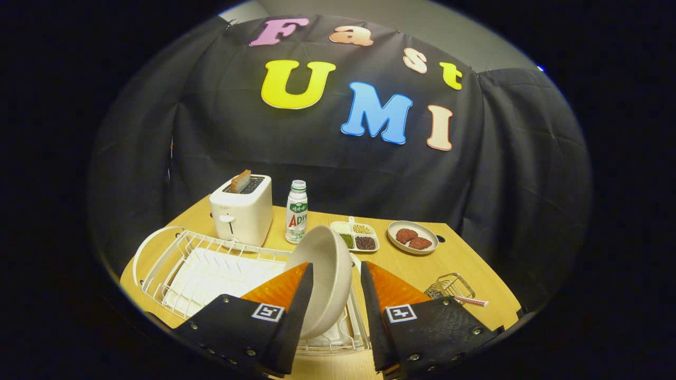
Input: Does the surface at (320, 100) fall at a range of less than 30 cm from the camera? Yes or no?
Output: no
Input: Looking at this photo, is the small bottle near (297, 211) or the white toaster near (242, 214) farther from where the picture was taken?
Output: The small bottle, it's more distant.
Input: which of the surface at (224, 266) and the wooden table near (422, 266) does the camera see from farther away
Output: Looks like the wooden table near (422, 266).
